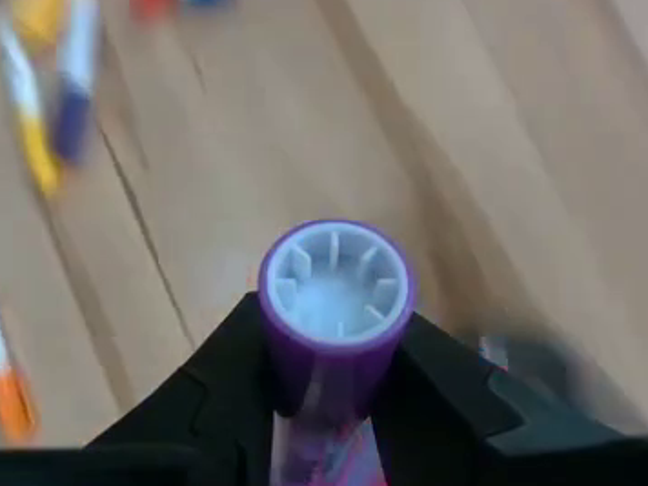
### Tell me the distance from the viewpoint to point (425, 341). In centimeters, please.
8.7 centimeters

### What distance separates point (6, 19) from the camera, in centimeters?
28.1 centimeters

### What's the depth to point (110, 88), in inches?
10.9 inches

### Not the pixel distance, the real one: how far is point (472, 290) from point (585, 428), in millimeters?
199 millimeters

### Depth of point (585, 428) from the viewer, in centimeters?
6.6 centimeters

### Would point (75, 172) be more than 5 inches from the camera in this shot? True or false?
True

